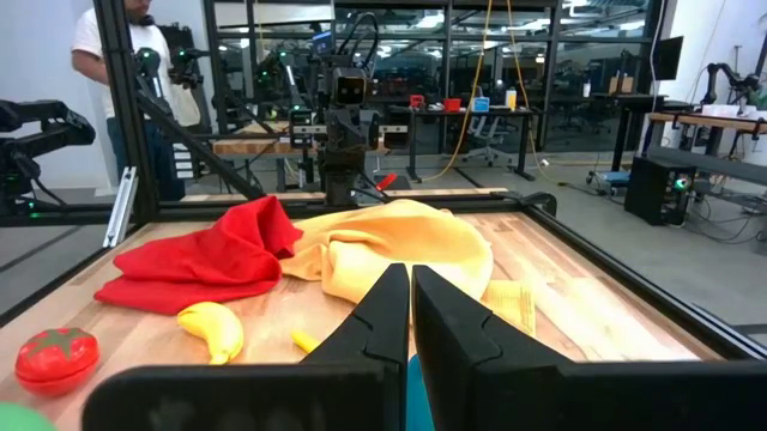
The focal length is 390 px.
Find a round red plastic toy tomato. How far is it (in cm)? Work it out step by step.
Pixel: (56, 359)
Edges: (57, 329), (57, 395)
Size in pixels = 395 - 329 = 66 px
Real size ~ 5.3 cm
Depth = focal length * real size / size in pixels = 390 * 5.3 / 66 = 31.3 cm
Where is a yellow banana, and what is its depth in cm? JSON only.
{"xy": [209, 321], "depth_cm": 38.6}
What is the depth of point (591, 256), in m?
0.576
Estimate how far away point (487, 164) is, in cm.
528.2
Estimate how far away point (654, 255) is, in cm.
267.4
